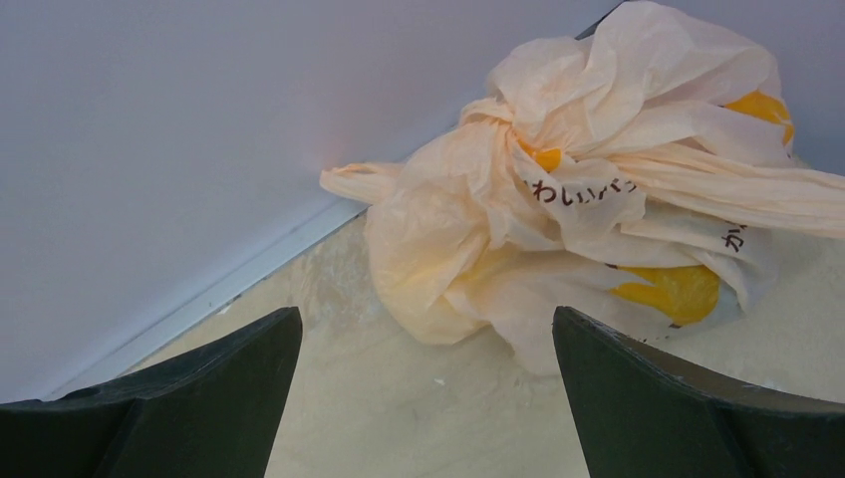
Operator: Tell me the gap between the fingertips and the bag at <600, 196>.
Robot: 9.9 cm
